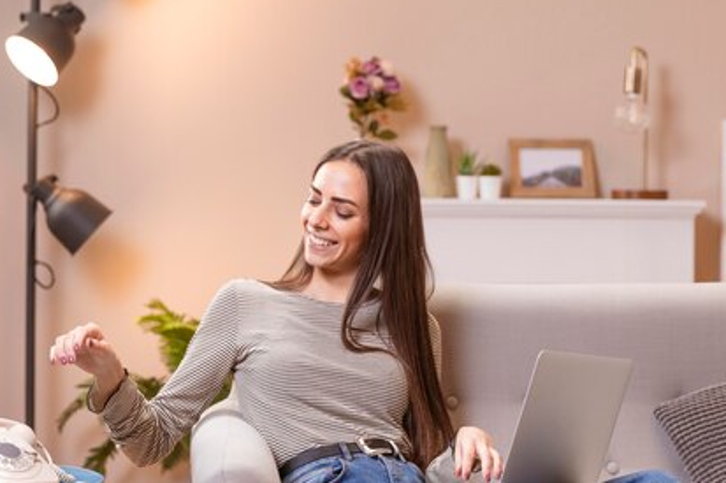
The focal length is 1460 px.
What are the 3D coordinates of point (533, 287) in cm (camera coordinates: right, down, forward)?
(34, 9, 288)

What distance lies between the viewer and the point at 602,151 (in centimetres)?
442

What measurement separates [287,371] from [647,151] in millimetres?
2259

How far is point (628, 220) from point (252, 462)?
2.33m

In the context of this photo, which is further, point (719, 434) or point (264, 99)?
point (264, 99)

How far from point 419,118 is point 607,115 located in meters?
0.57

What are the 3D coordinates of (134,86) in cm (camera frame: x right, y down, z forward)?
(-69, -47, 441)

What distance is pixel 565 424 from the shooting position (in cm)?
213

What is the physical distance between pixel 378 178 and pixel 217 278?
1899 mm

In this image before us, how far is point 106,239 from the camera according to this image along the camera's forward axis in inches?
174

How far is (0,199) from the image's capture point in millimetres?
4415

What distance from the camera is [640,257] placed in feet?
13.9

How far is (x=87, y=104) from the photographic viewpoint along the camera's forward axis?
174 inches

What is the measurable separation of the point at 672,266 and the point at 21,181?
6.41 feet

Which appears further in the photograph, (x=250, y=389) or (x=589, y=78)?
(x=589, y=78)

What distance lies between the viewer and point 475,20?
14.5ft

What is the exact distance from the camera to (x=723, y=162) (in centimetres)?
441

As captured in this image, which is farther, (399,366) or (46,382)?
(46,382)

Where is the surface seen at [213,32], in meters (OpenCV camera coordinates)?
(-0.45, -0.63, 4.42)

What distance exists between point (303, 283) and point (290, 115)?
1.86 metres

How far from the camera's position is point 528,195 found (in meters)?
4.35
